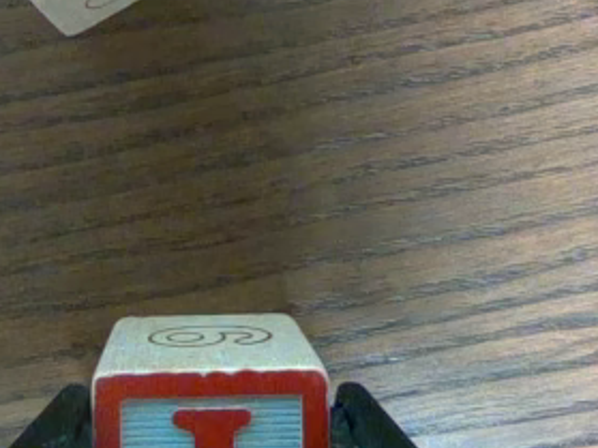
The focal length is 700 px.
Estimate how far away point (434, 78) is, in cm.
11.5
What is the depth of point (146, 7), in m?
0.114
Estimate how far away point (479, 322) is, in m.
0.116
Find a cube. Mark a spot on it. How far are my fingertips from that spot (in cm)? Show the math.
Where the fingertips would meet: at (193, 427), depth ≈ 9.5 cm
Cube: at (211, 382), depth ≈ 8.2 cm
Ahead = object depth − fingertip depth = 8.2 − 9.5 = -1.3 cm
Right of the fingertips ≈ 0.2 cm
Down from the fingertips ≈ -1.0 cm
Straight-line distance = √(ahead² + right² + down²) = √((-1.3)² + 0.2² + (-1.0)²) = 1.7 cm
